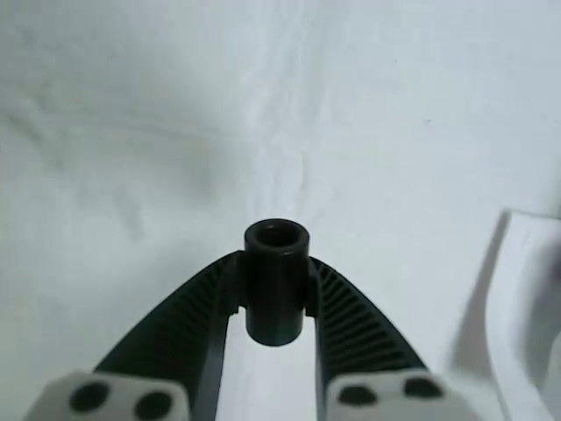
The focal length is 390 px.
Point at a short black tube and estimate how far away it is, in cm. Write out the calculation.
Pixel: (266, 316)
Edge pixels: (272, 345), (277, 219)
Size in pixels = √((277 − 272)² + (345 − 219)²) = 126 px
Physical size ≈ 4.2 cm
Distance = focal length × physical size ÷ size in pixels = 390 × 4.2 ÷ 126 = 13.0 cm
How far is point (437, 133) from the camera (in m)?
0.17
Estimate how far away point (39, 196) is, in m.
0.17
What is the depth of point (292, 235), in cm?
13.1
